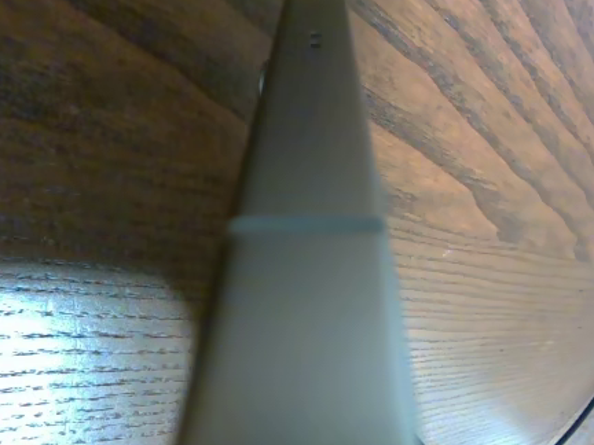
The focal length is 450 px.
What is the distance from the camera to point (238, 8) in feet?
0.26

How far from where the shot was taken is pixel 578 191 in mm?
189

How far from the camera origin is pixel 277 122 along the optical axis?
6.1 centimetres

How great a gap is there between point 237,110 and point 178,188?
0.02m

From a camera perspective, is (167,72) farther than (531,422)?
No

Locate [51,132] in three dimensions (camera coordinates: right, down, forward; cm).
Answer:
(-3.8, -1.4, 7.1)

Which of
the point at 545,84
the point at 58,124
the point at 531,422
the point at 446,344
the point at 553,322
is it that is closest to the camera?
the point at 58,124

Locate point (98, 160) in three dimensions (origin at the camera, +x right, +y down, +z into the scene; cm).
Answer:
(-3.3, -1.1, 7.6)

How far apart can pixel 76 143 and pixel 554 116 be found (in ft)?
0.49

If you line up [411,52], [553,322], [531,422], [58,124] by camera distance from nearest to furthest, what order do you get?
[58,124] → [411,52] → [553,322] → [531,422]

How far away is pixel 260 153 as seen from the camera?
5.8cm

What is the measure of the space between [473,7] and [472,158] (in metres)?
0.04

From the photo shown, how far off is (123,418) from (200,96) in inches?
2.93

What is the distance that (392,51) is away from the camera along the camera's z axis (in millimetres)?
100

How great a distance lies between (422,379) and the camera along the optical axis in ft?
0.60

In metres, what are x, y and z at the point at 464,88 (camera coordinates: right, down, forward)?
(0.045, -0.036, 0.119)

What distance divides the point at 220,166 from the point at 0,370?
55 mm

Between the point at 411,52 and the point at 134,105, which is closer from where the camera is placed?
the point at 134,105

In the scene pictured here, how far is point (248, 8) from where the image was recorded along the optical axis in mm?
79

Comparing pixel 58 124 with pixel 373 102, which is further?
pixel 373 102

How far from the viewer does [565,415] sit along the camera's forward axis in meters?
0.37

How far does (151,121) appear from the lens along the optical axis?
78 mm

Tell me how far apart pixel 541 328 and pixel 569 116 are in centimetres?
13.3
